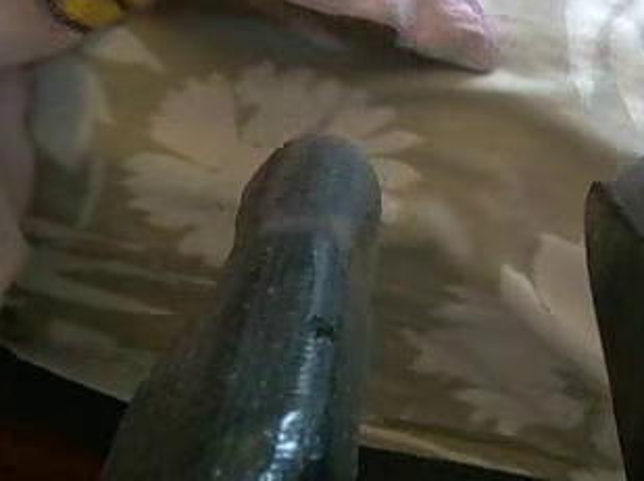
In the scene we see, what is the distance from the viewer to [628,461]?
8.6 centimetres

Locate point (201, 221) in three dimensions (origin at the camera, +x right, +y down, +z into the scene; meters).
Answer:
(-0.047, -0.008, 0.340)

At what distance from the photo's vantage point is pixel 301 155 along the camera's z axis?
0.320ft

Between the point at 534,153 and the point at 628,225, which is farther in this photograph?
the point at 534,153

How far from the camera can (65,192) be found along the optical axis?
0.348 m

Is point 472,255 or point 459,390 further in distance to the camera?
point 459,390

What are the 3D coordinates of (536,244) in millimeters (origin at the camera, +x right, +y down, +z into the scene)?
(79, 2, 310)

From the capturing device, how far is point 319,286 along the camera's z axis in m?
0.068

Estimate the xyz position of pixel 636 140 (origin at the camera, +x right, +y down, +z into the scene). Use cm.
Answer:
(11.6, -3.7, 30.1)

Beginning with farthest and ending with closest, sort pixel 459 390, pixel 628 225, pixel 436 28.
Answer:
1. pixel 459 390
2. pixel 436 28
3. pixel 628 225

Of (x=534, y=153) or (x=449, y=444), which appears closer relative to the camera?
(x=534, y=153)

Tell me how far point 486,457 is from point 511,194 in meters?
0.166

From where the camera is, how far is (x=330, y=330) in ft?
0.213

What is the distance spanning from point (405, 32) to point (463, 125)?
0.042 metres

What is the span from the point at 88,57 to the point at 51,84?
1.7 centimetres

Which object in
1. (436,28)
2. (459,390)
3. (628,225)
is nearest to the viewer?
(628,225)

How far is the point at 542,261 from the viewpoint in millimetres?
310

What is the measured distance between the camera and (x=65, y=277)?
0.391 metres

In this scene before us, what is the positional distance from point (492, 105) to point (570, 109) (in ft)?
0.095

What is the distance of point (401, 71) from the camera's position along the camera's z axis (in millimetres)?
311

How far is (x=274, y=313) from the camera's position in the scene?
65mm

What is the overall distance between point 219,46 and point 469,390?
18.0cm

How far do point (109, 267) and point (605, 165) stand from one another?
21.1 cm
